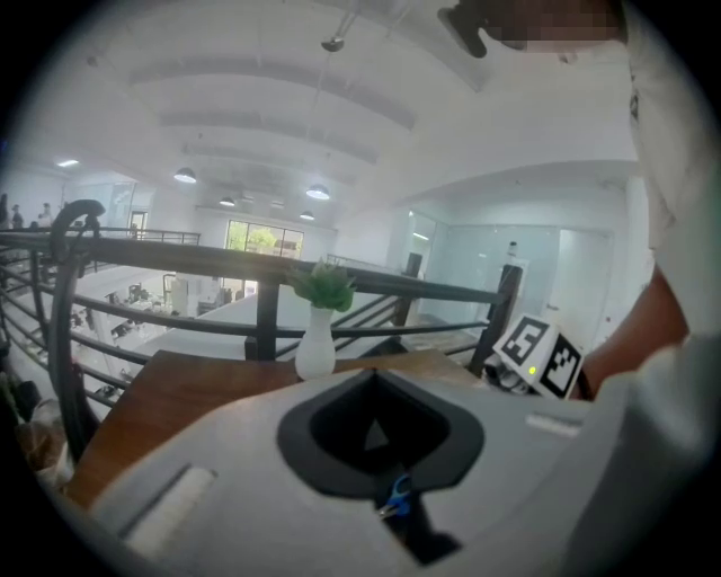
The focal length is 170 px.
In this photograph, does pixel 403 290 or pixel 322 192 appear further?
pixel 322 192

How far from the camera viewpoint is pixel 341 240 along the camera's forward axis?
201.78 inches

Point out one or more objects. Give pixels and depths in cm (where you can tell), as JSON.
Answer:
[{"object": "dark metal railing", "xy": [225, 259], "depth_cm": 41.1}, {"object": "white vase", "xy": [314, 344], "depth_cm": 38.1}, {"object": "scissors", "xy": [397, 494]}]

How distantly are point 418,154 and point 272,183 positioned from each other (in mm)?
4548

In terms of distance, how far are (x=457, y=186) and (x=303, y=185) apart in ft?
15.07

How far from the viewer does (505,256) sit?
281.0 cm

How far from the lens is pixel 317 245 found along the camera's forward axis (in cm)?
543.6

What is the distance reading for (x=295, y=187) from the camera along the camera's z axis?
4772 millimetres

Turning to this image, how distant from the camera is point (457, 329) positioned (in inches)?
37.57

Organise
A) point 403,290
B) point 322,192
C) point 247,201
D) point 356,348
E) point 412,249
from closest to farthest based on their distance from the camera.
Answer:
point 403,290 < point 356,348 < point 322,192 < point 412,249 < point 247,201

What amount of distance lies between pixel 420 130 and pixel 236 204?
18.112 ft

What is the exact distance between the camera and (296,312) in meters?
1.72

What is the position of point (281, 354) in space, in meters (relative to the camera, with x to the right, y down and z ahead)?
(-1.009, 0.802, 1.766)

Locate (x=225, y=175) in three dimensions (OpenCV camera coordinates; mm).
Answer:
(-4332, -3353, 3734)

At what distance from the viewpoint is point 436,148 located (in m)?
1.94

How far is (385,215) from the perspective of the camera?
3.43m

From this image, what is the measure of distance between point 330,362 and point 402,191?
287.8 centimetres

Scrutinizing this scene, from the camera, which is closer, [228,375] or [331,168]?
[228,375]
